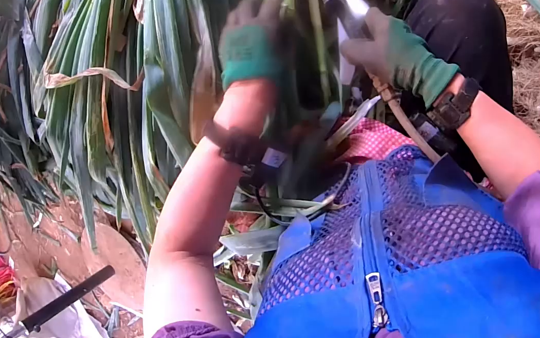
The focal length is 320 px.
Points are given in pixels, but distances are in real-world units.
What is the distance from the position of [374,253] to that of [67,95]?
49.0 cm

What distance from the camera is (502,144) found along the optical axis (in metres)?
0.279

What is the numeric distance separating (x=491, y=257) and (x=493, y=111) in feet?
0.606

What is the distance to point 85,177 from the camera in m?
0.469

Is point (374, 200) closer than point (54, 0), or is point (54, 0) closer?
point (374, 200)

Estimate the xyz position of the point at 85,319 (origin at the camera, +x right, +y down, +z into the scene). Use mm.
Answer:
(-1072, 902, 1458)

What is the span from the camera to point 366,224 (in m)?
0.259

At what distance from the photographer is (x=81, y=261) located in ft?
4.558

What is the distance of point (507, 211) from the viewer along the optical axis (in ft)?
0.920

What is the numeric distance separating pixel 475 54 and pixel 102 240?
1.392 metres

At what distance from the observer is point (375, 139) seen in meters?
0.421

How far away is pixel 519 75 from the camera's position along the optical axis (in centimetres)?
50.0

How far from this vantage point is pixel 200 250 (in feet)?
1.164

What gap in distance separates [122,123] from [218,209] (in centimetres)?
22.8

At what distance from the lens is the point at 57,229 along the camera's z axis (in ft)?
4.572

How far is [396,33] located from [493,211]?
9.17 inches

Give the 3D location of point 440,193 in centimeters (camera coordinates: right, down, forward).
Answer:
(15.8, 2.7, 26.4)

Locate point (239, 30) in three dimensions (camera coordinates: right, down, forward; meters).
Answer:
(-0.038, -0.159, 0.343)

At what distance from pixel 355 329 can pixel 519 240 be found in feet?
0.534
